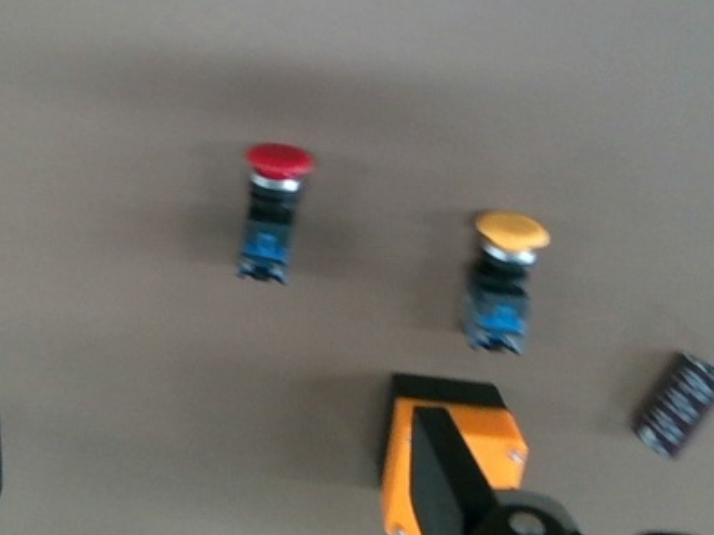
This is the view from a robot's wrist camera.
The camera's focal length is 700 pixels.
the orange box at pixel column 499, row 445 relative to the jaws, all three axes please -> Right: 15.4 centimetres, down: 13.0 centimetres, forward: 22.9 centimetres
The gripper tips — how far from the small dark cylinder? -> 39.9 centimetres
